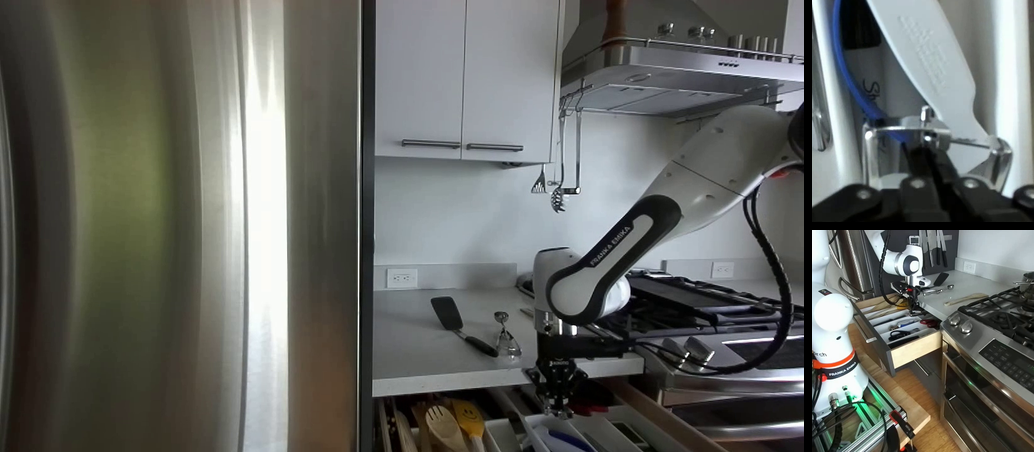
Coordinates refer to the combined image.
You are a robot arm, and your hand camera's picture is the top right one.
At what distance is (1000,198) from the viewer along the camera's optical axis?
0.417 ft

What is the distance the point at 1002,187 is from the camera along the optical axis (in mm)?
182

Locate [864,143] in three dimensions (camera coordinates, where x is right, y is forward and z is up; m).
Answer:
(-0.026, 0.164, -0.014)

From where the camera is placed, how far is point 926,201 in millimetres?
117

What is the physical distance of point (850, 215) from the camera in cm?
10.5

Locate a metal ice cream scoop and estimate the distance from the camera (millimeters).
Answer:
(869,156), 164 millimeters

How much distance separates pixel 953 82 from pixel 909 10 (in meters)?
0.04

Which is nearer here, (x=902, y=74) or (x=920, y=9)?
(x=920, y=9)

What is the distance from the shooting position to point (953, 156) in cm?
17.6

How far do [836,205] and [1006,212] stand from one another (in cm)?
4.8

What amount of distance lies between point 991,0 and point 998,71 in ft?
0.12

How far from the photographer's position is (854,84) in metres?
0.19

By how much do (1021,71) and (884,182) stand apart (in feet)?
0.31

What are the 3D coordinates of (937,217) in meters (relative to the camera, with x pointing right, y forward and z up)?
(0.003, 0.102, -0.028)

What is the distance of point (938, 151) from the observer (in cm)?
15.8

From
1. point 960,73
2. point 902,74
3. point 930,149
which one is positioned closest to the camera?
point 930,149

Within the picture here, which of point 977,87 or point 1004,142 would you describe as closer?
point 1004,142

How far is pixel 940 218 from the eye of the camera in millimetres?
102
